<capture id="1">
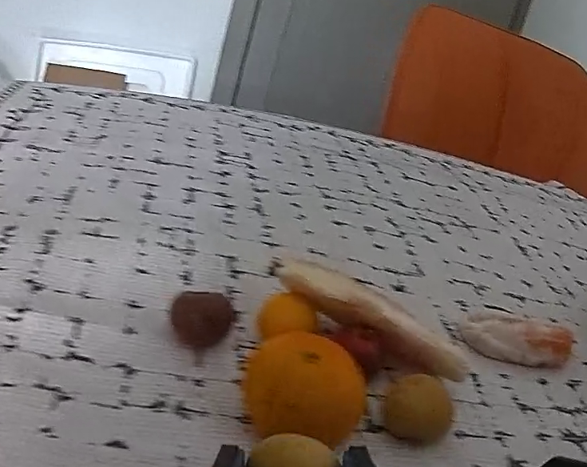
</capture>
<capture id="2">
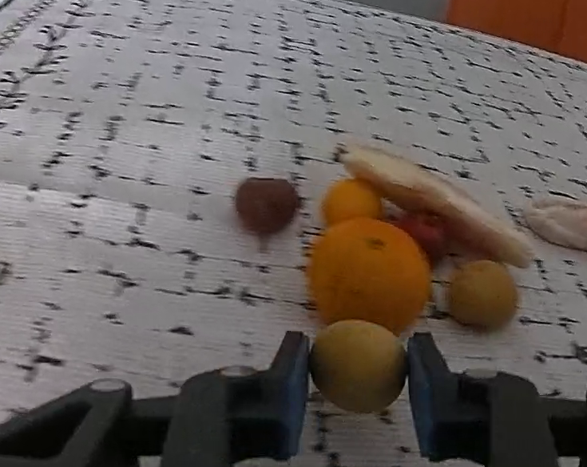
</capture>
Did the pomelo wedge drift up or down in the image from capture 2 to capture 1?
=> Down
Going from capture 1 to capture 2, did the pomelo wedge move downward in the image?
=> No
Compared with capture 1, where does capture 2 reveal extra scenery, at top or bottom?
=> Bottom
